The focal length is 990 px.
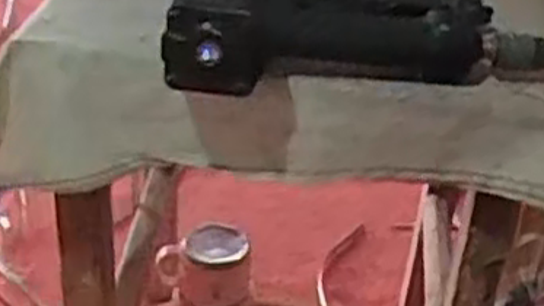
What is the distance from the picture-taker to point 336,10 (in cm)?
67.5

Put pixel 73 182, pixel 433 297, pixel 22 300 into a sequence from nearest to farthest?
pixel 73 182, pixel 433 297, pixel 22 300

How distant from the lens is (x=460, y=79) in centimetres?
64.5

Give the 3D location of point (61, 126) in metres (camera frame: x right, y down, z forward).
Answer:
(-0.139, -0.018, 0.670)

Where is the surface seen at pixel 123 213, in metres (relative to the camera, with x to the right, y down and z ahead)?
(-0.190, 0.078, 1.289)

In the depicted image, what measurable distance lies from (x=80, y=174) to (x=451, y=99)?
253 millimetres

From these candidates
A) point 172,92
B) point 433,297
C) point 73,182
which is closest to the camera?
point 172,92

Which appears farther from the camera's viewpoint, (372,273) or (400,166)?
(372,273)

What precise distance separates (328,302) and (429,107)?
0.574 meters

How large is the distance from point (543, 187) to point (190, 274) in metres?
0.387

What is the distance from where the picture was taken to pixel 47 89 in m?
0.663

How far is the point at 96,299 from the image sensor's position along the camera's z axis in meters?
0.792

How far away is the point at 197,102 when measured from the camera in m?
0.630

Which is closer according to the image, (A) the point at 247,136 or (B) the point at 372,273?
(A) the point at 247,136

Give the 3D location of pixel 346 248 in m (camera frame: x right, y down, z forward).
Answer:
(0.096, 0.124, 1.271)

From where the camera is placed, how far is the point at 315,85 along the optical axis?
0.641 metres

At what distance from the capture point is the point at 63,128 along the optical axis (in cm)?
67.0

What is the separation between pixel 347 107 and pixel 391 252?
2.133 feet

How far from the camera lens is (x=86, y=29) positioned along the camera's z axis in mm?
676

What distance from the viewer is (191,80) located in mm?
612

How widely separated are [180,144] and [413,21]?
0.580 feet

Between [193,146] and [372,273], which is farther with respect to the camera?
[372,273]
